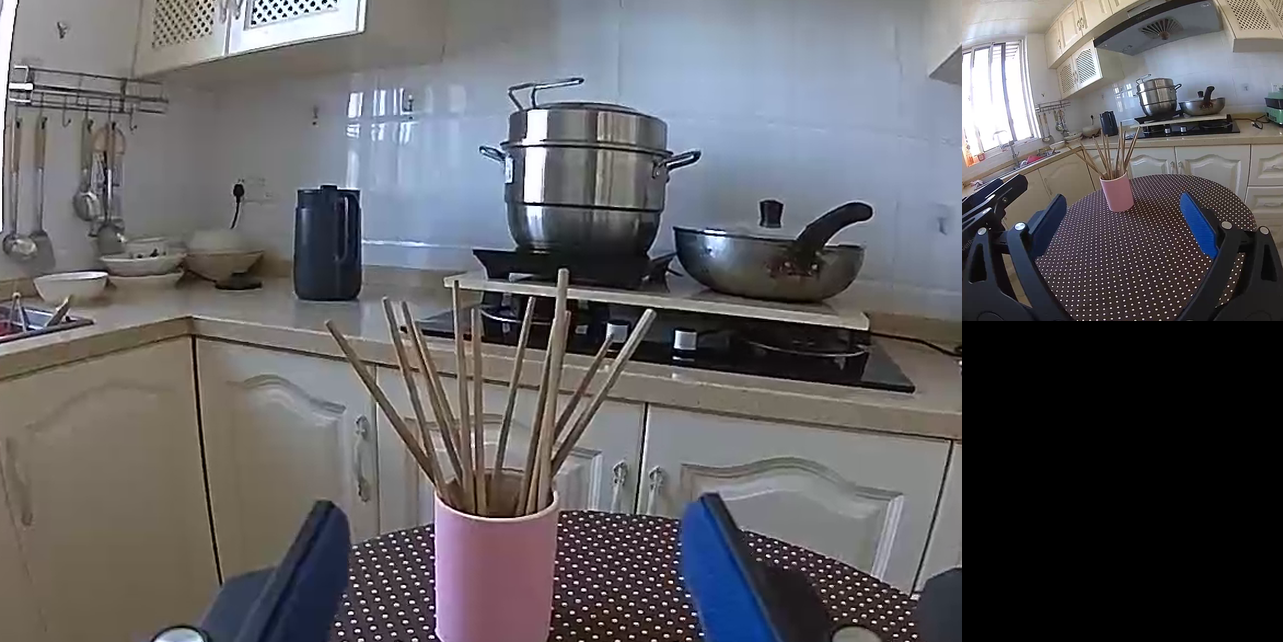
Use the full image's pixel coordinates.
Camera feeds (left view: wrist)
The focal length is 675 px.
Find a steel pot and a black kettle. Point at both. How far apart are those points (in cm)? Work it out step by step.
Steel pot: pixel (585, 177), depth ≈ 103.6 cm
Black kettle: pixel (328, 260), depth ≈ 131.6 cm
Difference across the image ≈ 49.5 cm
Depth difference = 131.6 − 103.6 = 28.0 cm
Total distance = √(difference across the image² + depth difference²) = √(49.5² + 28.0²) = 56.9 cm
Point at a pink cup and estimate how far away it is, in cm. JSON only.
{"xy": [497, 575], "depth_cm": 40.4}
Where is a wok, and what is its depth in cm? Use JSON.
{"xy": [770, 260], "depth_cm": 90.9}
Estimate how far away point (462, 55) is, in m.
1.48
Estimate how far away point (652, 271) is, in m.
1.16
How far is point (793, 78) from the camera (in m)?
1.21
